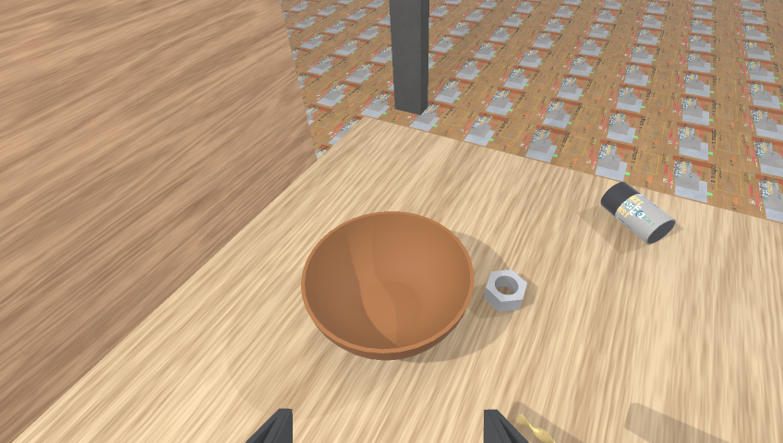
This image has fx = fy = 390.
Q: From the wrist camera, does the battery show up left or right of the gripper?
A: Right
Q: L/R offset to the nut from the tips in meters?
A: Right 0.109 m
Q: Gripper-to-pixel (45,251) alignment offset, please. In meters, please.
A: Left 0.340 m, then up 0.041 m
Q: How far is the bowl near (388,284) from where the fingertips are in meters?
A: ~0.217 m
